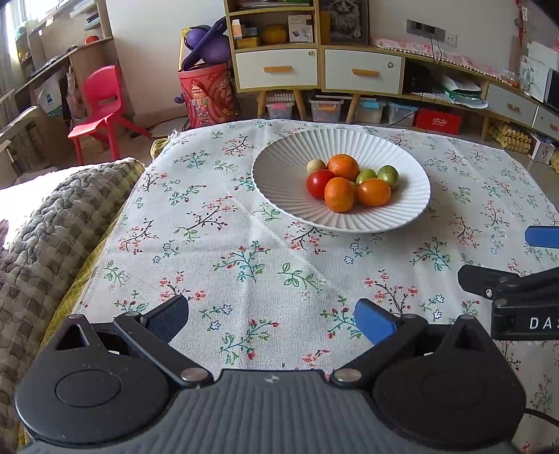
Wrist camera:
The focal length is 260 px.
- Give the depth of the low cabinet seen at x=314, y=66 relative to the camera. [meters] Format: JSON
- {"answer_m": 1.00}
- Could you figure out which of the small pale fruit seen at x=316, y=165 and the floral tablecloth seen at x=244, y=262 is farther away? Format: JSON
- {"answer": "small pale fruit"}
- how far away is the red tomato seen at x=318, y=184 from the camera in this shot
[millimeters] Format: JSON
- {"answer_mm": 286}
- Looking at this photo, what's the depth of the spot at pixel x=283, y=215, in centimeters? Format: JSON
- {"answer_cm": 29}
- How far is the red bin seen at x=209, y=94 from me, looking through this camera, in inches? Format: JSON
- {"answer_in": 44}
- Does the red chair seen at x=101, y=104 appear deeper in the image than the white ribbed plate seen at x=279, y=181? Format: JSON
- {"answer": true}
